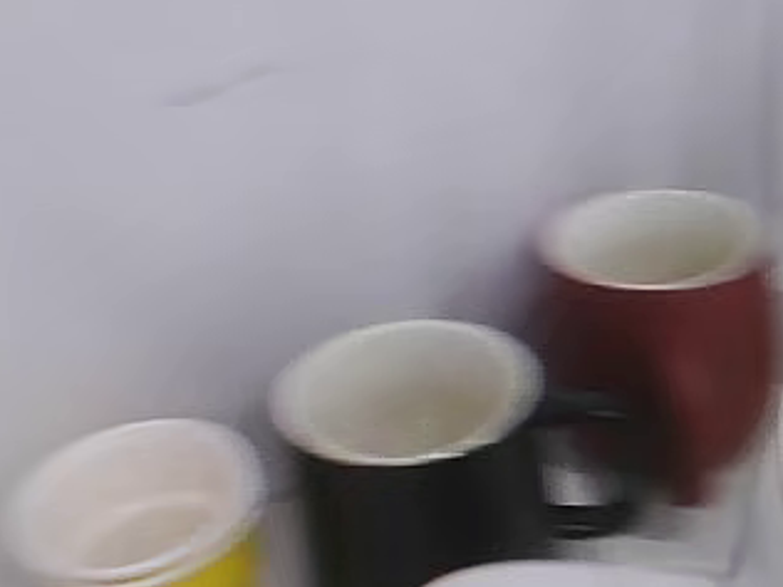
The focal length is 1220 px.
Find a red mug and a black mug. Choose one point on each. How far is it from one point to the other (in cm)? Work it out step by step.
Red mug: pixel (655, 303), depth ≈ 41.5 cm
Black mug: pixel (407, 419), depth ≈ 41.3 cm
Gap in the image plane ≈ 9.3 cm
Depth gap = 41.5 − 41.3 = 0.2 cm
Straight-line distance = √(gap in the image plane² + depth gap²) = √(9.3² + 0.2²) = 9.3 cm
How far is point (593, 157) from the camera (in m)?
0.508
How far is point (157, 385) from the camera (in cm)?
44.6
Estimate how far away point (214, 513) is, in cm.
38.0
